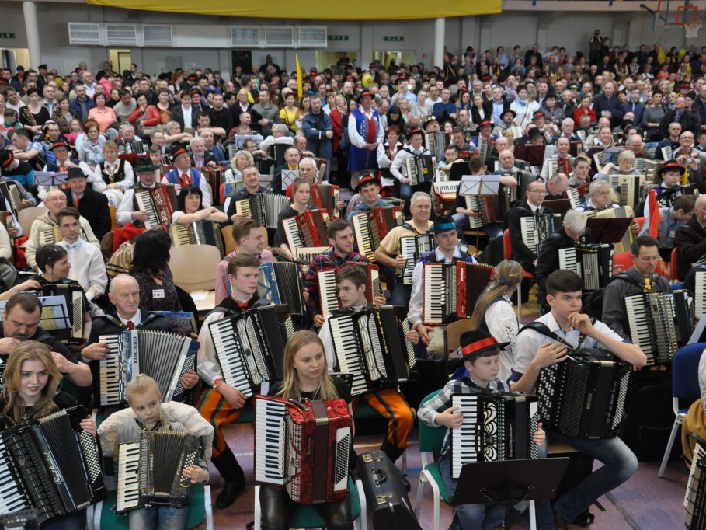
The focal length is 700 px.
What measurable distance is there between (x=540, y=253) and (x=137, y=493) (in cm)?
452

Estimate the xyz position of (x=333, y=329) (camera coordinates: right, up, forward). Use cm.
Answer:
(-13, -42, 455)

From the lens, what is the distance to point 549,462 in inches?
140

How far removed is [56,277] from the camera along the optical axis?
18.0 feet

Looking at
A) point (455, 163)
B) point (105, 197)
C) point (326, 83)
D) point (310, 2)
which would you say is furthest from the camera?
point (310, 2)

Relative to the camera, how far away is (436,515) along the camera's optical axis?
12.4 feet

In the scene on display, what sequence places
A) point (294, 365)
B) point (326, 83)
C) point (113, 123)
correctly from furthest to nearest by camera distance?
point (326, 83), point (113, 123), point (294, 365)

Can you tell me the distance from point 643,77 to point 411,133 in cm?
1153

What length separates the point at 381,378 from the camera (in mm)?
4701

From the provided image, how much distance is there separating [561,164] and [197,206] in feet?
19.2

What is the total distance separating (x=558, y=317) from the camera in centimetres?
444

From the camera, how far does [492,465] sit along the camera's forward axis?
3510mm

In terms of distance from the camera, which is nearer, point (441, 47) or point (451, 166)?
point (451, 166)

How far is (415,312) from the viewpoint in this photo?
5815 mm

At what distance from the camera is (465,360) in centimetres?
400

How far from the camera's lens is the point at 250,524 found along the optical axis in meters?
4.37

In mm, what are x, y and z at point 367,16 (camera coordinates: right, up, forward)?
(455, 7644, 21481)

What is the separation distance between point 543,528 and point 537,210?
4.10 m

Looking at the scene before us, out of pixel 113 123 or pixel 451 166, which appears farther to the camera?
pixel 113 123

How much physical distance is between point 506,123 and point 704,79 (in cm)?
562

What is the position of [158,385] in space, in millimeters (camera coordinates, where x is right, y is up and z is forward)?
(-1240, -771, 4468)

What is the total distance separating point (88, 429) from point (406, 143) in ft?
27.7
